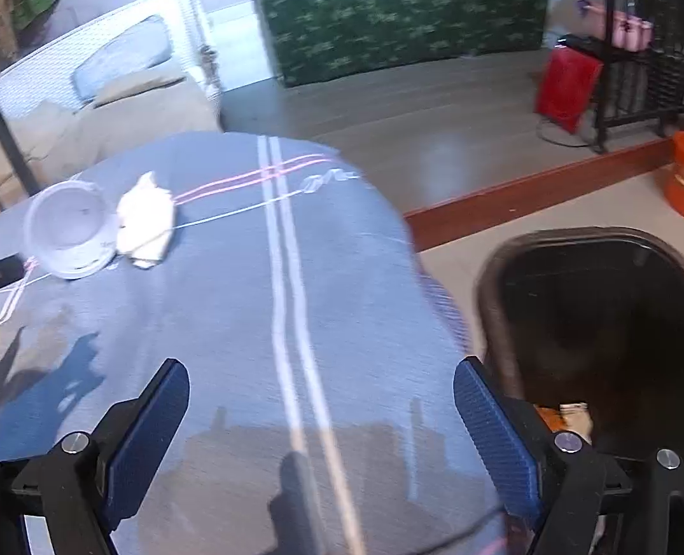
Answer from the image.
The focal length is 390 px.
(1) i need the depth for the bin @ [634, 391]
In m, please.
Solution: ~0.314 m
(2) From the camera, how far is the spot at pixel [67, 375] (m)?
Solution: ~0.228 m
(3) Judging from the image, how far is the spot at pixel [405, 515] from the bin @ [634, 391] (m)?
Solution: ~0.330 m
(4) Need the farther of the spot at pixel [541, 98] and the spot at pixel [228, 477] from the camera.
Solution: the spot at pixel [541, 98]
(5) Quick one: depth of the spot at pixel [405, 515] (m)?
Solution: ~0.140 m
